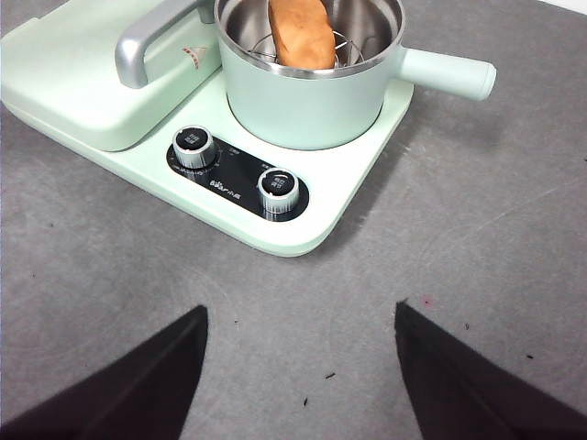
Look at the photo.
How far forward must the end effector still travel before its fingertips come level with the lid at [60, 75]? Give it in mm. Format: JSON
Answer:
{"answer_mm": 278}
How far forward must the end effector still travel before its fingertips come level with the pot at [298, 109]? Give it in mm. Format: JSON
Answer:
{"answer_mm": 238}
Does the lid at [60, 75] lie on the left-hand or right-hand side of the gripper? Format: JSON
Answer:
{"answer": "left"}
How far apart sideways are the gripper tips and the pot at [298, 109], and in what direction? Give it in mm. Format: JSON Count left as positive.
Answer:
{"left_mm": 2}
